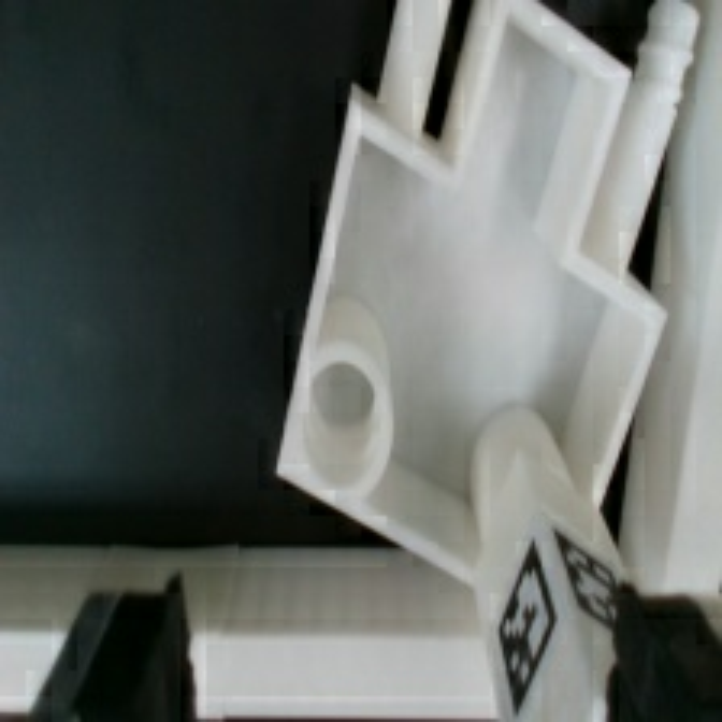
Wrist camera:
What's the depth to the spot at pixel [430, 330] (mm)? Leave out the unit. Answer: 185
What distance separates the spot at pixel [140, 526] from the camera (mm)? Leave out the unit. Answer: 203
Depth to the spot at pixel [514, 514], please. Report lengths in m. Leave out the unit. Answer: 0.160
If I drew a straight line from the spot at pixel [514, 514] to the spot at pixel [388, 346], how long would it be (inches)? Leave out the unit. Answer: 2.2
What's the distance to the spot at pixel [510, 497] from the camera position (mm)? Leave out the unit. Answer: 163
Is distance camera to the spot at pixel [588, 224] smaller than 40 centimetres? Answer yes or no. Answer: yes
